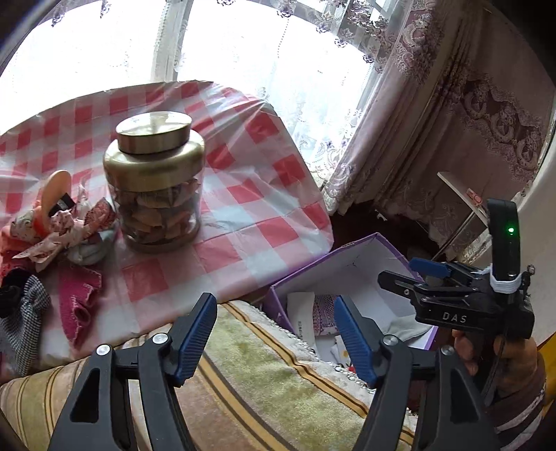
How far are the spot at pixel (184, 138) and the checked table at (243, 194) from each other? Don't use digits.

Twenty-one centimetres.

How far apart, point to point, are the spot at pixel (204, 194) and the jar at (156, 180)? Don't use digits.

Nineteen centimetres.

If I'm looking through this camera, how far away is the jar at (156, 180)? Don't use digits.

Twenty centimetres.

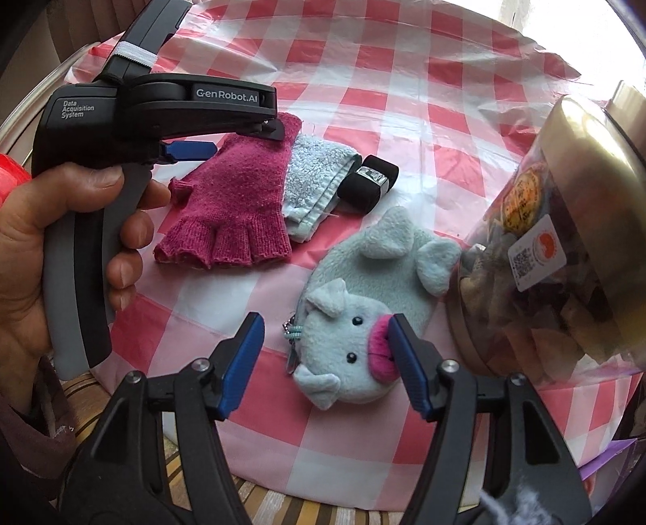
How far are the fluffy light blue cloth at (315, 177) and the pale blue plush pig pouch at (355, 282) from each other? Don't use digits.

Eight centimetres.

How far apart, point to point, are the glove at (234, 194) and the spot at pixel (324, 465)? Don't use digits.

Nineteen centimetres.

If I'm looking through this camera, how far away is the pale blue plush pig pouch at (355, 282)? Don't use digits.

Fourteen centimetres.

